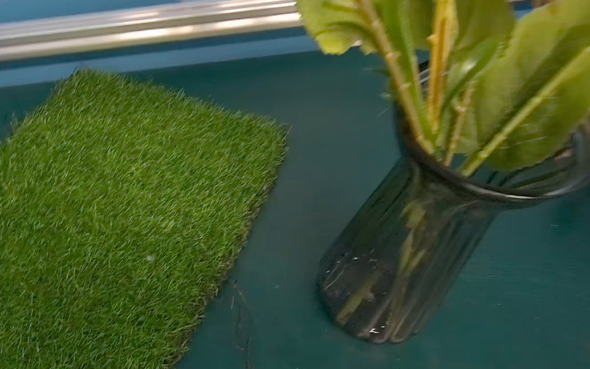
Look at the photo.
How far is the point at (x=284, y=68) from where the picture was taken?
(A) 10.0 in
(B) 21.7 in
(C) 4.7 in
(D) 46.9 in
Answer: B
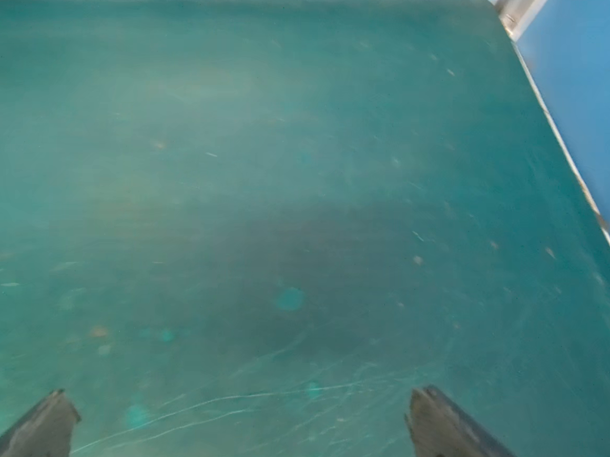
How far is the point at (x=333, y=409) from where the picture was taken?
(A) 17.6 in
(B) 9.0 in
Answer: B
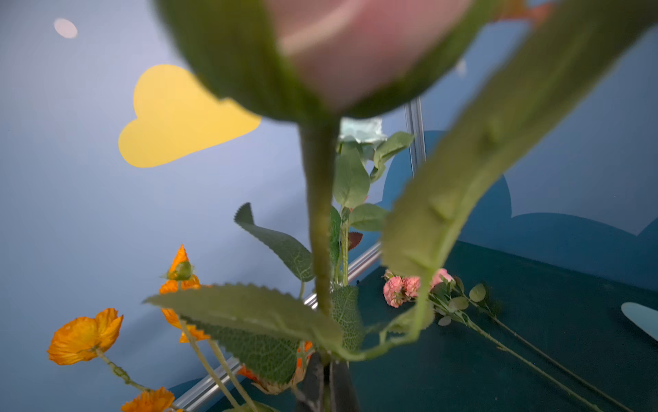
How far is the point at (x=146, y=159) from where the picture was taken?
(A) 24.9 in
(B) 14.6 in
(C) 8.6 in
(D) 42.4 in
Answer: B
